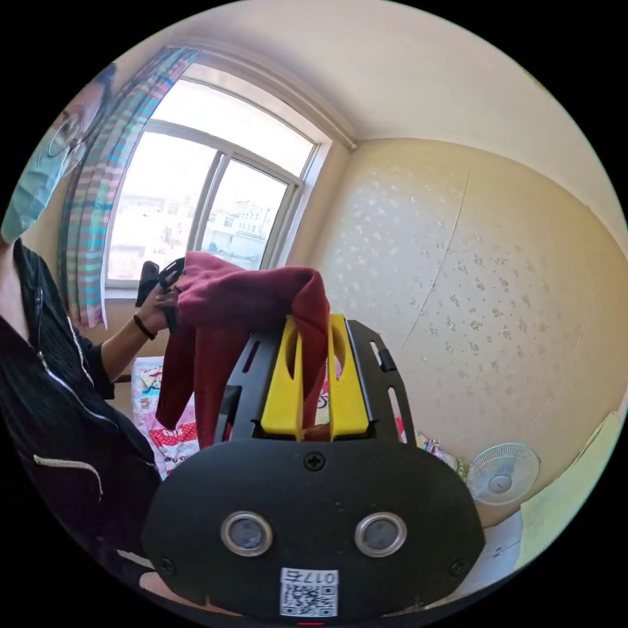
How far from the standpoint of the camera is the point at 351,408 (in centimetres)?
6.5

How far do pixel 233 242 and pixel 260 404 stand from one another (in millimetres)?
1878

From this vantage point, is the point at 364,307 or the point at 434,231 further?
the point at 364,307

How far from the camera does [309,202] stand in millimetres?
1669

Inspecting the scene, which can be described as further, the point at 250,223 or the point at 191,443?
the point at 250,223

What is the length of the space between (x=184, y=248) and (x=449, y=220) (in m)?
2.166

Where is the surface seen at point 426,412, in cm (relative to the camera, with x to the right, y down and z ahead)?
(85.8, 69.6, 112.2)

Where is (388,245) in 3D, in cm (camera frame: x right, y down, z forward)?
(63.5, -62.9, 138.9)

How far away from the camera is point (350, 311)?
64.72 inches

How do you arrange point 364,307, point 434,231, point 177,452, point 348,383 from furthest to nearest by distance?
point 364,307 → point 434,231 → point 177,452 → point 348,383

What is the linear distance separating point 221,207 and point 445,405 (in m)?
2.455

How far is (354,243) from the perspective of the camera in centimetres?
162.9

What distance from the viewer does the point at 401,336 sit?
4.294 ft

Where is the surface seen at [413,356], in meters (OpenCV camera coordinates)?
(0.749, 0.269, 1.239)

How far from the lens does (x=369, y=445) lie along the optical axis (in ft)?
0.157

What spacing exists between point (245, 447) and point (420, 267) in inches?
58.84

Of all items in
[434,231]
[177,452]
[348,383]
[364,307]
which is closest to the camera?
[348,383]

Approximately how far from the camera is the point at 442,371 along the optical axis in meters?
1.069

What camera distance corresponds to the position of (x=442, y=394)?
105.4 centimetres

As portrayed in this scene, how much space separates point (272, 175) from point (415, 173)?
4.537ft

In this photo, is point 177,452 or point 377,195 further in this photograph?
point 377,195

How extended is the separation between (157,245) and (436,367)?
239.1 centimetres

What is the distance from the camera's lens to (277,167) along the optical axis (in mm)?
1445
